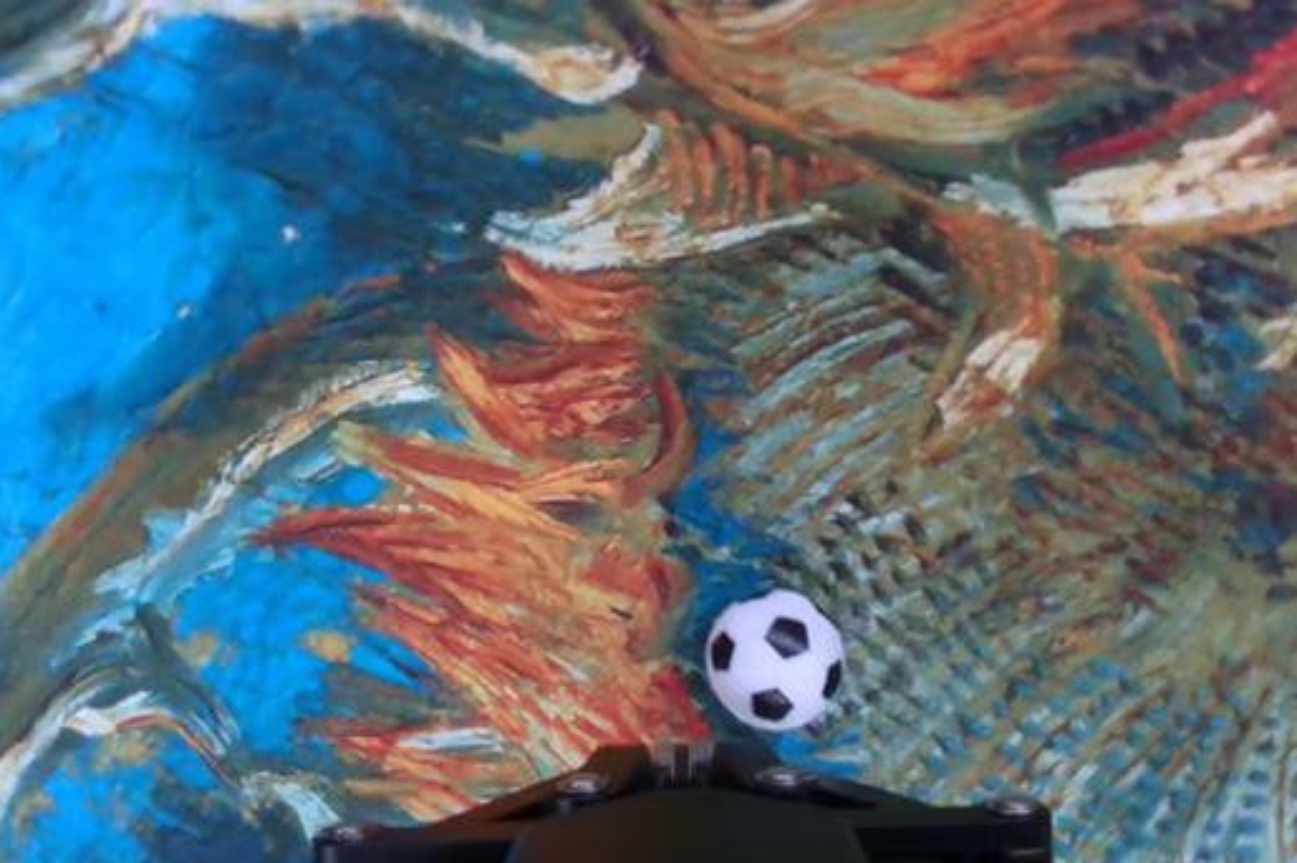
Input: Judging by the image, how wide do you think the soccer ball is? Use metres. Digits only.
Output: 0.034
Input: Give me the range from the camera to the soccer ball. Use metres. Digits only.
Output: 0.276
